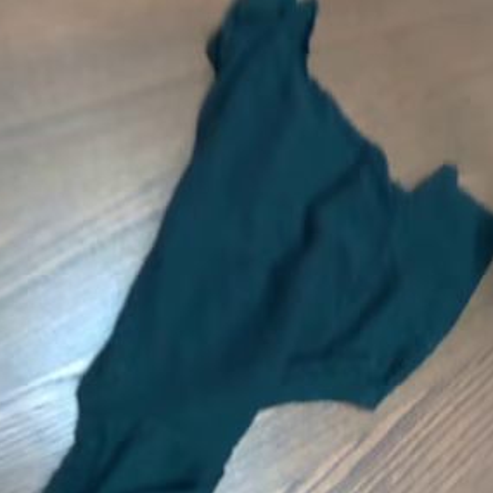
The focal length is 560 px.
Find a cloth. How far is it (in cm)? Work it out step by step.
Position in the image: (312, 270)
Edge pixels: (144, 263), (416, 366)
Apparent span = sqrt((416 - 144)**2 + (366 - 263)**2) = 291 px
Physical span ~ 26.3 cm
Distance from the camera = focal length * physical span / apparent span = 560 * 26.3 / 291 = 50.6 cm
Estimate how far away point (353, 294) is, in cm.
52.9
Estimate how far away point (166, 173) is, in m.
0.516
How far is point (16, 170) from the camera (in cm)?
47.4
